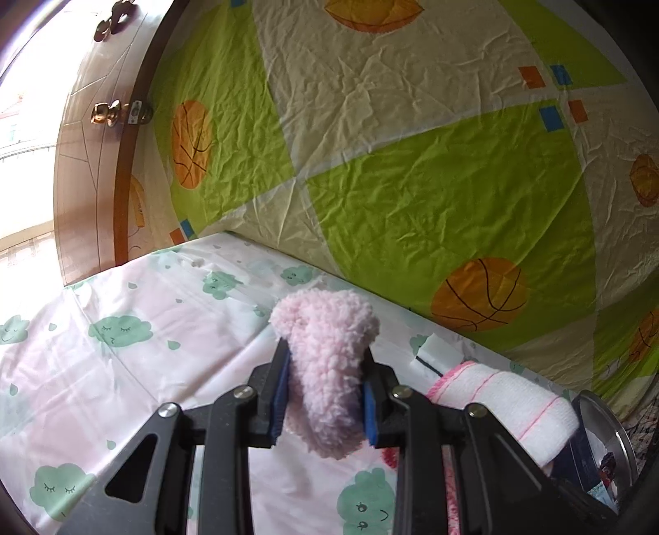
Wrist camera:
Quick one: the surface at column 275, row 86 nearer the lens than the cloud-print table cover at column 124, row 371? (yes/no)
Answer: No.
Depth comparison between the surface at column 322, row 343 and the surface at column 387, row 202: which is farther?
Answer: The surface at column 387, row 202.
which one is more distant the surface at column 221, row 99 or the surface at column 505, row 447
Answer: The surface at column 221, row 99.
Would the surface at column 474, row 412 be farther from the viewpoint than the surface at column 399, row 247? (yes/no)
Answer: No.
